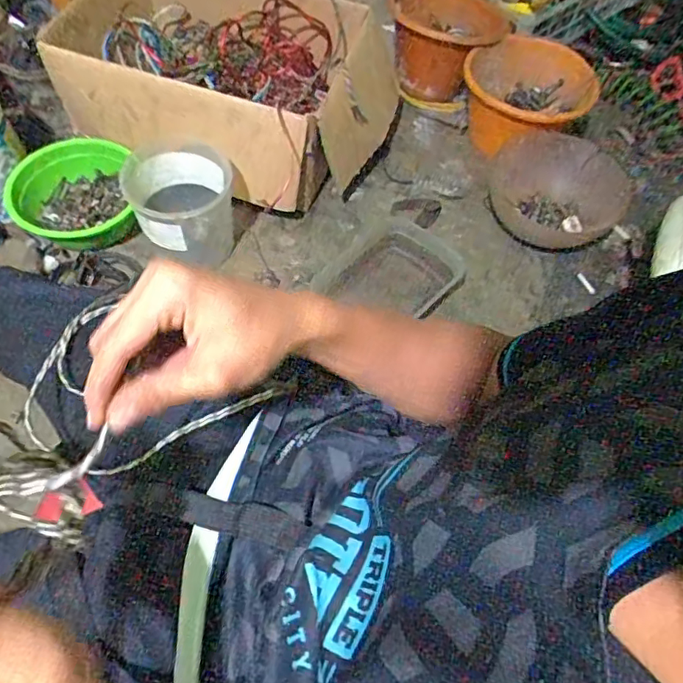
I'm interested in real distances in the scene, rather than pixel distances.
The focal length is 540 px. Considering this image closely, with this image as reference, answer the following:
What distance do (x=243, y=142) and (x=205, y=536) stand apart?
2.287 ft

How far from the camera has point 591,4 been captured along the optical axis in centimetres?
117.0

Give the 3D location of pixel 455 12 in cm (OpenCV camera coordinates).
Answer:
(25.0, -71.8, 117.0)

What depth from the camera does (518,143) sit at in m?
1.054

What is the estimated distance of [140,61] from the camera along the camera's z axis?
3.260 ft

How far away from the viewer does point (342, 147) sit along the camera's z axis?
0.967 meters

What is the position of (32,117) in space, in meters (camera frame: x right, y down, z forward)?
(-0.636, -0.461, 1.103)

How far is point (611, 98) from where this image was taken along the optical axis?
1187 mm

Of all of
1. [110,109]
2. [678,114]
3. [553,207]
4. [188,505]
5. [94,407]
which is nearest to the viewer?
[94,407]

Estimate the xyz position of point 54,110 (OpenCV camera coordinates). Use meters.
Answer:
(-0.579, -0.466, 1.081)

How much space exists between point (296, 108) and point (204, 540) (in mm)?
886

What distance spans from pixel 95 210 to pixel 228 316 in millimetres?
813

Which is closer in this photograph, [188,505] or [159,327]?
[159,327]

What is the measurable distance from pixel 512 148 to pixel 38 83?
0.931m

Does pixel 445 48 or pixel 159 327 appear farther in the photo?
pixel 445 48

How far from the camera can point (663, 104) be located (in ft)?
3.811

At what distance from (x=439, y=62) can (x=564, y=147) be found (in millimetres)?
308

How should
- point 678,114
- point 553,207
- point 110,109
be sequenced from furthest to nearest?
point 678,114 → point 553,207 → point 110,109

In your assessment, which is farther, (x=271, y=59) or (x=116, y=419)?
(x=271, y=59)

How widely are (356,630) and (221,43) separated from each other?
1.021 metres

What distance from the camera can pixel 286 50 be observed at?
103.3 cm

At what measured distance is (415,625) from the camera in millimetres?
252

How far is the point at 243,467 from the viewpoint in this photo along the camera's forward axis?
0.432 m
